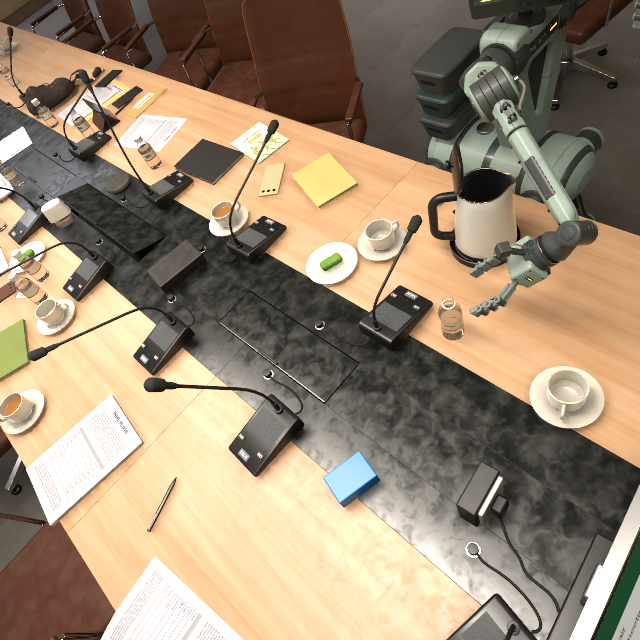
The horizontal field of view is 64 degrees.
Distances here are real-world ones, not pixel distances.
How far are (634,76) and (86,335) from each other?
111.96 inches

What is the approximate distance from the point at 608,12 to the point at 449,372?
6.596ft

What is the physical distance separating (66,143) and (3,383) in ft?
4.30

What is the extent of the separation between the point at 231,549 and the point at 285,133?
1457 mm

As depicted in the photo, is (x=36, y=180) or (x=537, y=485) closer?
(x=537, y=485)

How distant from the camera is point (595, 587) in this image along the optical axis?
0.68 meters

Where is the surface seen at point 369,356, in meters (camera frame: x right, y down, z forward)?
(0.126, 0.093, 1.304)

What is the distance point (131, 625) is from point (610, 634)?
0.94 metres

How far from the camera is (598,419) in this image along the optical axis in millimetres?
1060

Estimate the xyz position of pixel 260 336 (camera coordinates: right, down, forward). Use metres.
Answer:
(-0.167, 0.046, 1.445)

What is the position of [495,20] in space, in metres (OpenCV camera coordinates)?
(0.476, -0.812, 1.395)

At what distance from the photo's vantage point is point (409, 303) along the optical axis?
1322 millimetres

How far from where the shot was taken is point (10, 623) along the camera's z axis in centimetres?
158.8

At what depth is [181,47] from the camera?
322.5 cm

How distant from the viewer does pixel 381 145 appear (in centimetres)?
290.8

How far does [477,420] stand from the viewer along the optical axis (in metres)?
1.13

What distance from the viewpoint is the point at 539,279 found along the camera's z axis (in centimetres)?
98.9

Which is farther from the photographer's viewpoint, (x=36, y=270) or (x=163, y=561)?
(x=36, y=270)

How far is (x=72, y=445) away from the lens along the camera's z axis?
1.42 m

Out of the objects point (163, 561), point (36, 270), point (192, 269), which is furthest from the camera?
point (36, 270)

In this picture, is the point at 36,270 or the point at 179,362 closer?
the point at 179,362

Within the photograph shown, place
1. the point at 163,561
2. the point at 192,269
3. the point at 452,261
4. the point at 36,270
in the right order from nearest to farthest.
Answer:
1. the point at 163,561
2. the point at 452,261
3. the point at 192,269
4. the point at 36,270

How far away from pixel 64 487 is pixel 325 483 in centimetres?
71.3
